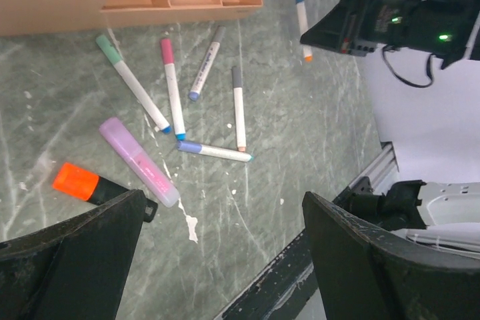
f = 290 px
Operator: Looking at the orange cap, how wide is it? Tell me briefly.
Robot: Around 0.033 m, I'd say.
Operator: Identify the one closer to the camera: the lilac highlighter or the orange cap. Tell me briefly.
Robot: Closer: the orange cap
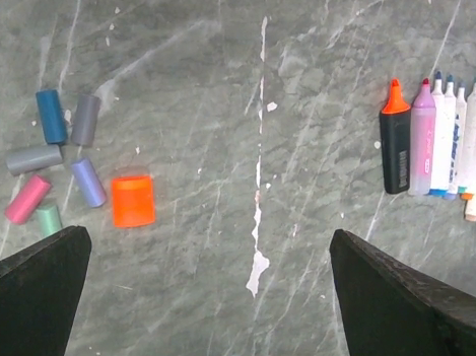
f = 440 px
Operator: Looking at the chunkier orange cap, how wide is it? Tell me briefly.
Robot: Around 0.027 m, I'd say.
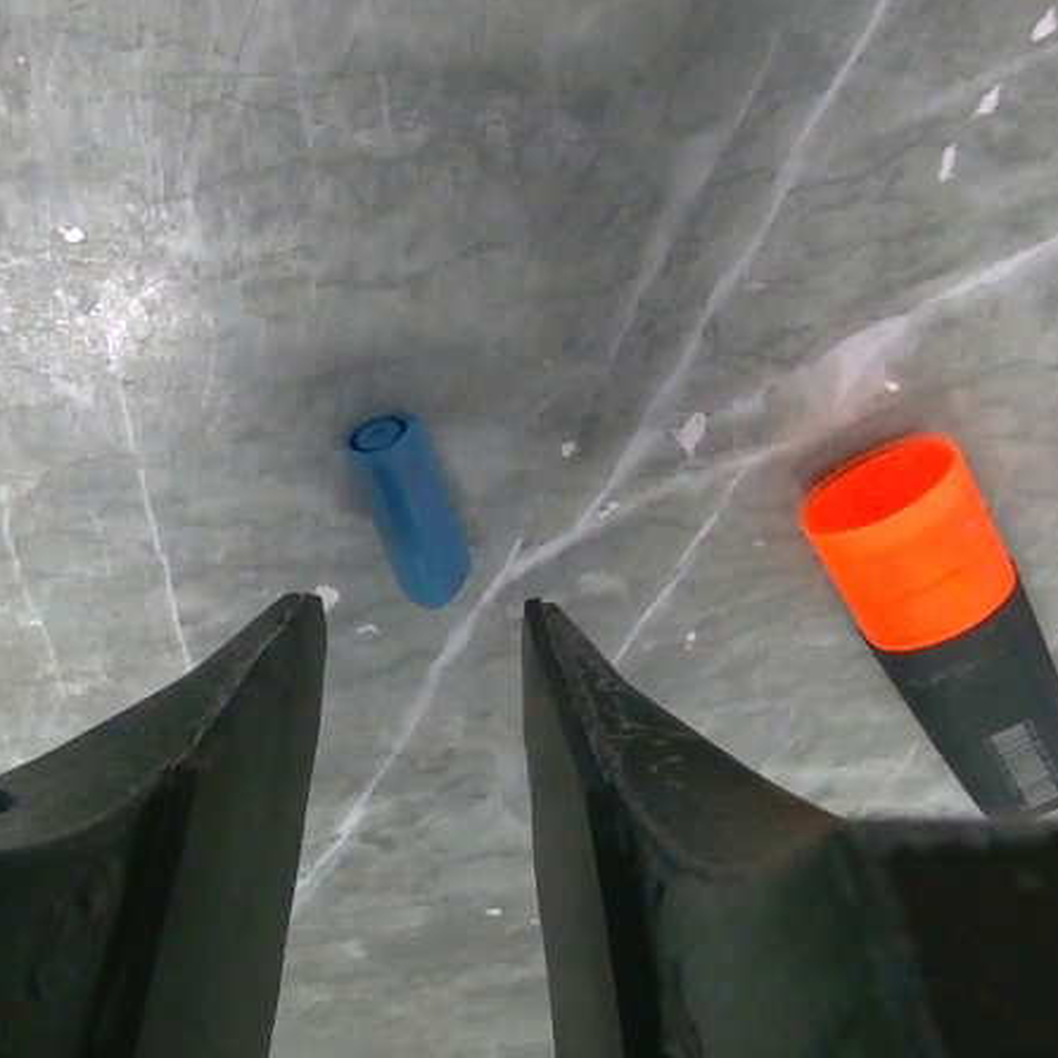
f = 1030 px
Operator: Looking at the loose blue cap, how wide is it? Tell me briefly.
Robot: Around 0.013 m, I'd say.
